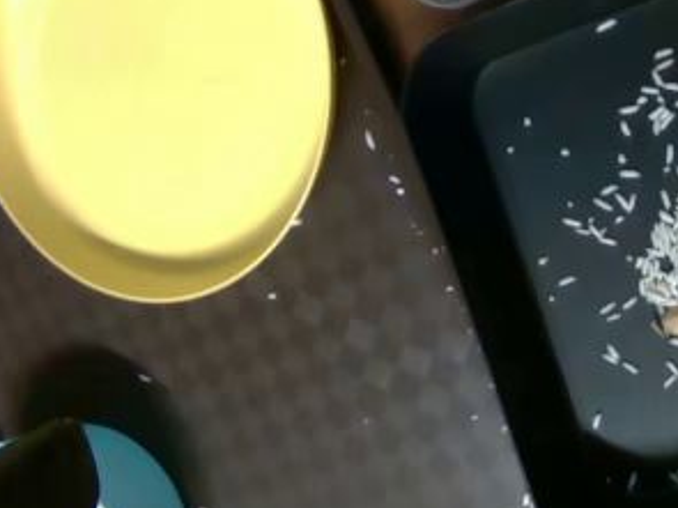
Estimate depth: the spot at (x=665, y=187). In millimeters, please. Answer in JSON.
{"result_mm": 234}
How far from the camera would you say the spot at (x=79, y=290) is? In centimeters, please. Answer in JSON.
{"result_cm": 37.2}
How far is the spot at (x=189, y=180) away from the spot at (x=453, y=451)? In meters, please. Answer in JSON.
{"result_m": 0.155}
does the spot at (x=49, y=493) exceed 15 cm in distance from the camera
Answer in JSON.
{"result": false}
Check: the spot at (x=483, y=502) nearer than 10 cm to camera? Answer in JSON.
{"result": false}
